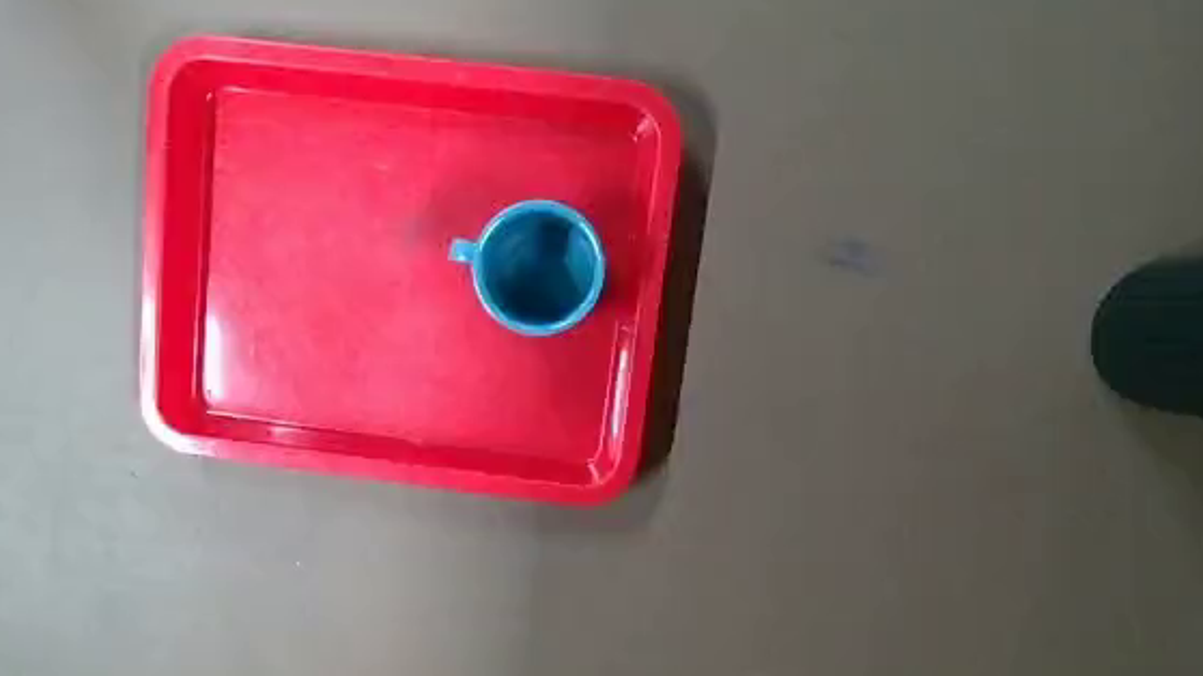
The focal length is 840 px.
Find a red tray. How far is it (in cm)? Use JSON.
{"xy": [317, 336], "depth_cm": 56.5}
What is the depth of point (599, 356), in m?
0.554
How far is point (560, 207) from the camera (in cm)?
47.2
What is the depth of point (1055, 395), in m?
0.540
